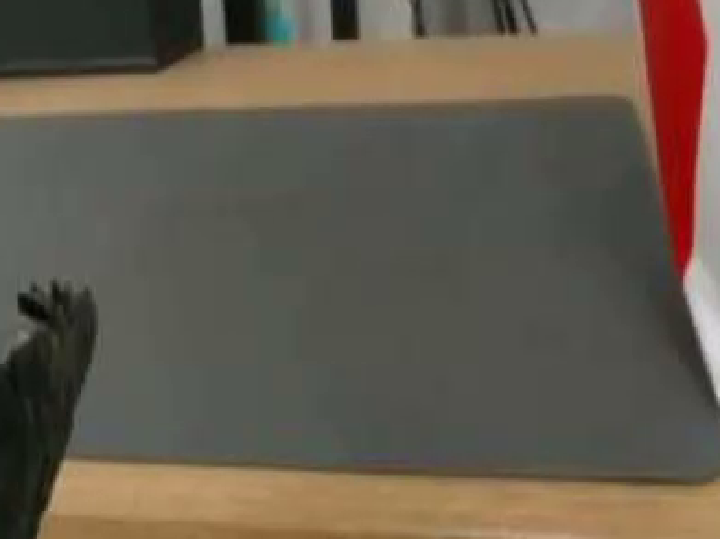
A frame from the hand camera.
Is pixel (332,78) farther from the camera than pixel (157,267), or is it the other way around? pixel (332,78)
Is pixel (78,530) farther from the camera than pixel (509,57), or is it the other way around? pixel (509,57)
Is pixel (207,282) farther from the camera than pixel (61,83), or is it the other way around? pixel (61,83)
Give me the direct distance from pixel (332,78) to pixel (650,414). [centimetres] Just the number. 50.8
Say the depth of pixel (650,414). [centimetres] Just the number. 27.8
